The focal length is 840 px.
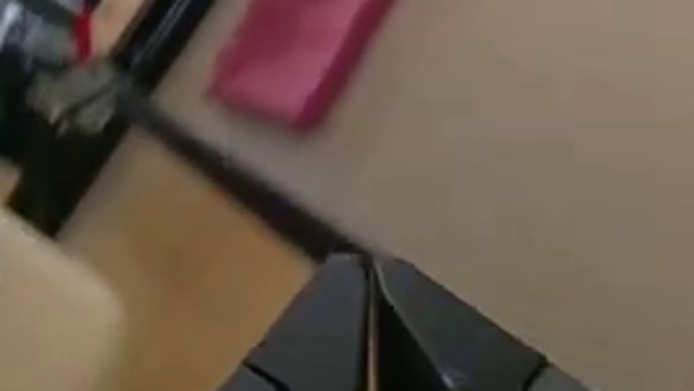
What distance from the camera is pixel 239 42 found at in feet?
2.022

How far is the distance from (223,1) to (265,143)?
0.172 m

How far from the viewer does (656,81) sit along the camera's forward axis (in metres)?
0.409

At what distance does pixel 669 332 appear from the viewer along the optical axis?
1.161 ft

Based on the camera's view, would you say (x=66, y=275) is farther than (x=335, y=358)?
Yes

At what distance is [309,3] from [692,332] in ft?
1.134

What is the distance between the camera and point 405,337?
0.276ft

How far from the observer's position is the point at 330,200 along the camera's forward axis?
1.643 ft

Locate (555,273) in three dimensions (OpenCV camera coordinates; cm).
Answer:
(9.5, 3.5, 39.5)

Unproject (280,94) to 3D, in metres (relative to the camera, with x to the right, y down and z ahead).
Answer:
(-0.044, -0.067, 0.553)

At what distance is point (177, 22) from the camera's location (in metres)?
0.677

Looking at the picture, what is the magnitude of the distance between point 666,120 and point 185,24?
41.2 centimetres

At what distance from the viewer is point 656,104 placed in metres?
0.404

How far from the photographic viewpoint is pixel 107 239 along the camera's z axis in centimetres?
35.1

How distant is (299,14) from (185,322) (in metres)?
0.338

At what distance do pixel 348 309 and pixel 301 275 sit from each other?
190 millimetres

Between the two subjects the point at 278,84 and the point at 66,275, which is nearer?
the point at 66,275

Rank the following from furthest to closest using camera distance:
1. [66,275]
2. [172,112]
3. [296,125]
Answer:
[172,112] → [296,125] → [66,275]

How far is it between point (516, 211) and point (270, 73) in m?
0.222

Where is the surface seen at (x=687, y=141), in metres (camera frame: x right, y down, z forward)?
(0.153, -0.025, 0.386)

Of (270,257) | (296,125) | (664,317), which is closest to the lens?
(270,257)

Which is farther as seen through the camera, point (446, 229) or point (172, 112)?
point (172, 112)

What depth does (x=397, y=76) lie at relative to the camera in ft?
1.693
